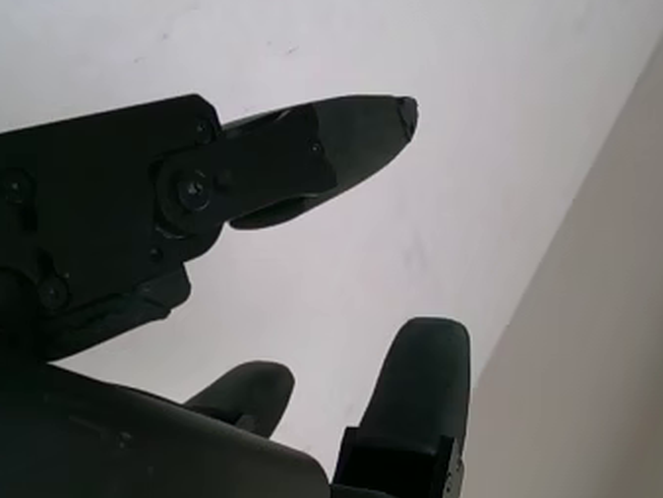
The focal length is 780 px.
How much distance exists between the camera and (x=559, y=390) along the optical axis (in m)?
1.03

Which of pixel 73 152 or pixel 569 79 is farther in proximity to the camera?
pixel 569 79

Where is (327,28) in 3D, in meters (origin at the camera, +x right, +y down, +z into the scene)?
(-0.003, -0.110, 0.390)

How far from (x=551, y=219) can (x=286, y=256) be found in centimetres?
47.7

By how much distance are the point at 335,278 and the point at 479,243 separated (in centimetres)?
22.5

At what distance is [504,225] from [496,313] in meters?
0.10

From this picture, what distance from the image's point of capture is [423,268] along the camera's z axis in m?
0.58

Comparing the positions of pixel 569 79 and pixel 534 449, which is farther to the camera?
pixel 534 449

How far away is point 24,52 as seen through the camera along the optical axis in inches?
9.92

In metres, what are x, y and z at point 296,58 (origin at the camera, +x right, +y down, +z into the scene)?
(-0.018, -0.092, 0.376)

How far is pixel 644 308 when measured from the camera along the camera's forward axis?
1.14 meters

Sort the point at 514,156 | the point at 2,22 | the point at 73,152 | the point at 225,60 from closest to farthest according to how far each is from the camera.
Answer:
the point at 73,152 → the point at 2,22 → the point at 225,60 → the point at 514,156

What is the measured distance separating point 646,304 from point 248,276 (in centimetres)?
89.6

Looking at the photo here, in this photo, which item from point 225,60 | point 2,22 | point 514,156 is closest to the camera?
point 2,22

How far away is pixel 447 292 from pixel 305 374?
7.83 inches

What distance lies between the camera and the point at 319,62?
15.48 inches

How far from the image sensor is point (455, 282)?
2.120ft

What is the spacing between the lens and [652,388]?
3.698 ft

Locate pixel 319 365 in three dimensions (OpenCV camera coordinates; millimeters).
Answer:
(-8, 74, 492)

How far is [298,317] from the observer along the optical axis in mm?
452

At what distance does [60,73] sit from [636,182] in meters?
1.05

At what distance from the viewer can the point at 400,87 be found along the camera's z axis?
0.47m

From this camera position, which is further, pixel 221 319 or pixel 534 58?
pixel 534 58
